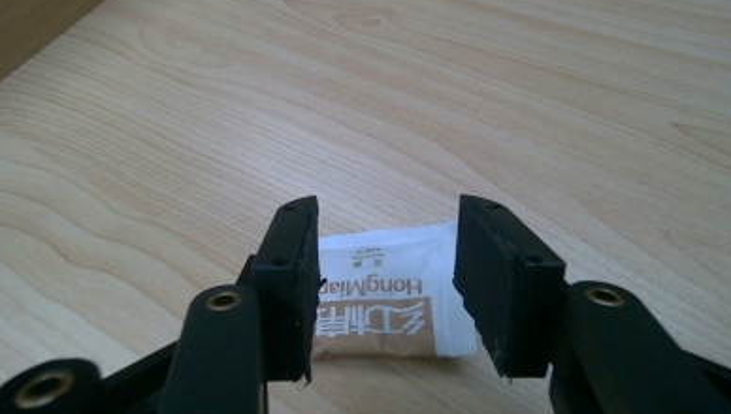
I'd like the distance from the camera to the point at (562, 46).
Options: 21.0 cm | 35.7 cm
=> 21.0 cm
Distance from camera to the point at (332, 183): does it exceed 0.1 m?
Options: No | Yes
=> Yes
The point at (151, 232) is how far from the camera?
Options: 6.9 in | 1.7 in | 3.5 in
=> 6.9 in
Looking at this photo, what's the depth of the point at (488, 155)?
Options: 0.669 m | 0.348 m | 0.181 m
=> 0.181 m
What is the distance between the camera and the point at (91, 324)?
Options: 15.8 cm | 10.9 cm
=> 15.8 cm
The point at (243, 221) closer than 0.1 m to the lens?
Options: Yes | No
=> No
